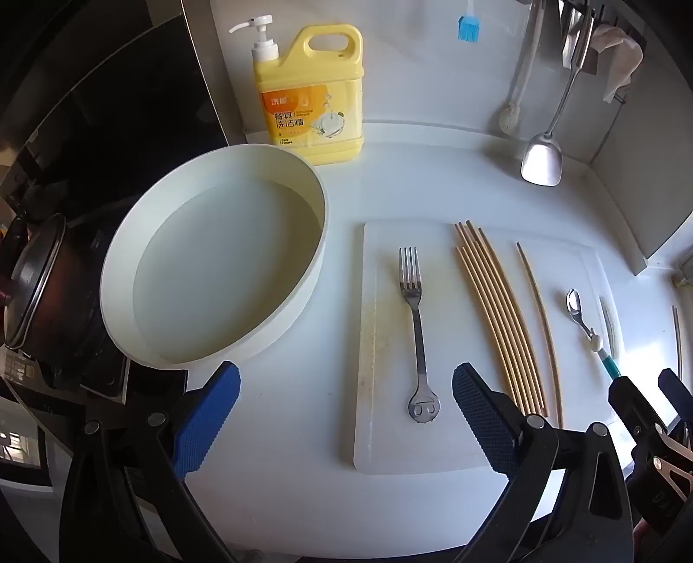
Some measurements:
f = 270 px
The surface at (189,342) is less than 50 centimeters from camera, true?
Yep.
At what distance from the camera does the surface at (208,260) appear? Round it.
28 centimeters.
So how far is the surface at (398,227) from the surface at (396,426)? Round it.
22 centimeters.
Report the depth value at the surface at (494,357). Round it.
23 centimeters.
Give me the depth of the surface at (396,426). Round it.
21 centimeters.
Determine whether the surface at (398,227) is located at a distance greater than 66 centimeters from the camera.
Nope.
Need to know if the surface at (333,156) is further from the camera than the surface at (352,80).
Yep.
